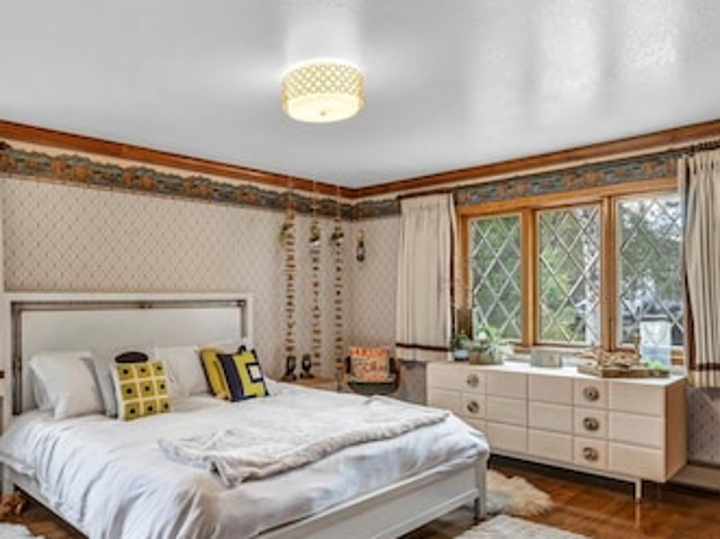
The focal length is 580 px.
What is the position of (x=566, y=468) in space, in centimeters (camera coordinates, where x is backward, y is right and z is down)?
(-462, 149, 150)

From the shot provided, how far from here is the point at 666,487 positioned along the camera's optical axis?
14.3ft

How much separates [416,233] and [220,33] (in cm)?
338

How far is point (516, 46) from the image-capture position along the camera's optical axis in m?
2.83

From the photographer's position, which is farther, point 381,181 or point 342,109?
point 381,181

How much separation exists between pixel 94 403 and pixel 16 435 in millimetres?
482

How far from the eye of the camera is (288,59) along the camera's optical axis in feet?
9.08

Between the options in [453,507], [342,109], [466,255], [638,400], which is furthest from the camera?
[466,255]

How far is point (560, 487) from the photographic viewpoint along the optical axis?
430 cm

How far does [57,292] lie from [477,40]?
2921mm

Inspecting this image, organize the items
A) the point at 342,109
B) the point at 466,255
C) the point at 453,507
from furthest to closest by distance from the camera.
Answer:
the point at 466,255
the point at 453,507
the point at 342,109

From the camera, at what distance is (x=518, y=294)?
5.25 meters

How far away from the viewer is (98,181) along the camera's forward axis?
4.00 m

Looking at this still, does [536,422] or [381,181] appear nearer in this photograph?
[536,422]

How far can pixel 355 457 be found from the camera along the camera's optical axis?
2.75 m

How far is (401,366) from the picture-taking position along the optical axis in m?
5.75

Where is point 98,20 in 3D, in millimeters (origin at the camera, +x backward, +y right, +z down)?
(-2268, -1062, -1003)

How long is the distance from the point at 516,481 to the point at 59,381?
321 centimetres

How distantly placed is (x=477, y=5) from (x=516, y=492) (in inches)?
121

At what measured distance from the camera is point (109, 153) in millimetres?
4041

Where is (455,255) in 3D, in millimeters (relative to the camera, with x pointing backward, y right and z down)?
(-5406, 788, -108)

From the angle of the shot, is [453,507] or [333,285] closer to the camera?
[453,507]

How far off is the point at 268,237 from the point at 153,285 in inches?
52.2
